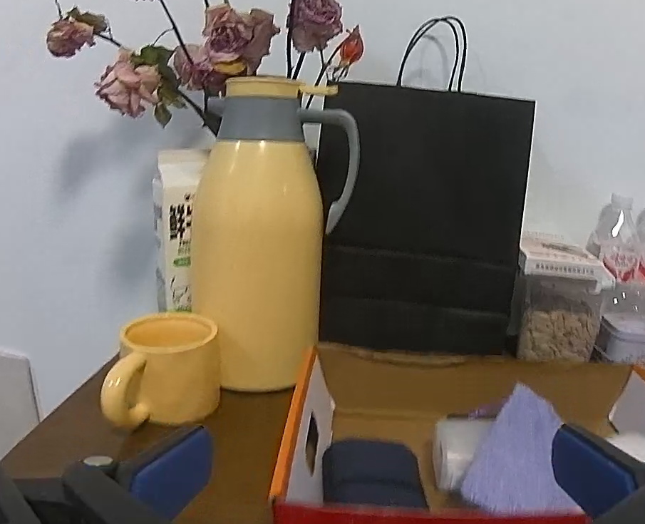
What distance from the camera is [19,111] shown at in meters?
0.797

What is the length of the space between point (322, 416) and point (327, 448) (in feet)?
0.089

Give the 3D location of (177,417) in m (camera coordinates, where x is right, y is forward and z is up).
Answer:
(-0.136, 0.464, -0.140)

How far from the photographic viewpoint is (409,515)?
25.7cm

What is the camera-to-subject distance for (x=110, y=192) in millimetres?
801

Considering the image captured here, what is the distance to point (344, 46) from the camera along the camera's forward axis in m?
0.491

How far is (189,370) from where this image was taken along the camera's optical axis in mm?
460

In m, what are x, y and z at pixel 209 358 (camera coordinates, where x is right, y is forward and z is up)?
(-0.105, 0.478, -0.087)

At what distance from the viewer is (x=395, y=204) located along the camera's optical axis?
0.633m

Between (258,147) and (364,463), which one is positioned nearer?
(364,463)

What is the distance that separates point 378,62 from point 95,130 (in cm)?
45.1

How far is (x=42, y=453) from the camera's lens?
0.396 meters

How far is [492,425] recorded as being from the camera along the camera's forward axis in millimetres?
377

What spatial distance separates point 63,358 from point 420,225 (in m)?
0.684

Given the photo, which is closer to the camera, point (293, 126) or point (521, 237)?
point (293, 126)

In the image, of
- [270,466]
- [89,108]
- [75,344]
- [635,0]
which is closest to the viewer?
[270,466]

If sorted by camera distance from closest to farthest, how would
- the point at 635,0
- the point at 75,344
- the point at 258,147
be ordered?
1. the point at 258,147
2. the point at 635,0
3. the point at 75,344

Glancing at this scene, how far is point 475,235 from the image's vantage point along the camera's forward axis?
24.24 inches

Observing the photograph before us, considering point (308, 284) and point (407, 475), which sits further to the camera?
point (308, 284)

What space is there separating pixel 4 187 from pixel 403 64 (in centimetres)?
70.9

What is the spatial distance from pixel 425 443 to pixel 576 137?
0.485 metres

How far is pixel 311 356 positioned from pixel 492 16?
52.5 centimetres

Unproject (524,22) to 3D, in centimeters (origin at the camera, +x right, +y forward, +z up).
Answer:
(27.1, 64.9, 33.8)
